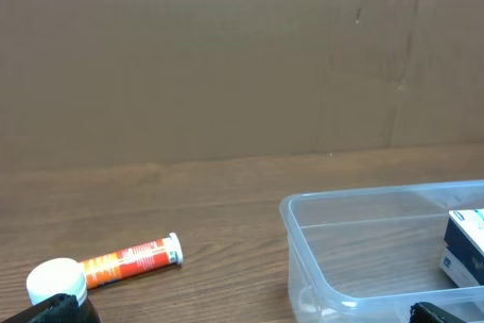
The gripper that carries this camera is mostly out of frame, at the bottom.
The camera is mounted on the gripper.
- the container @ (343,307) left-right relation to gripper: Right
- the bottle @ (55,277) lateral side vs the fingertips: Left
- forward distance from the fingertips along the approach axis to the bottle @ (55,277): 3 inches
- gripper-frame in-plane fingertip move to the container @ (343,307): 2 inches to the right, then 3 inches down
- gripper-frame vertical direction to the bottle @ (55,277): Down
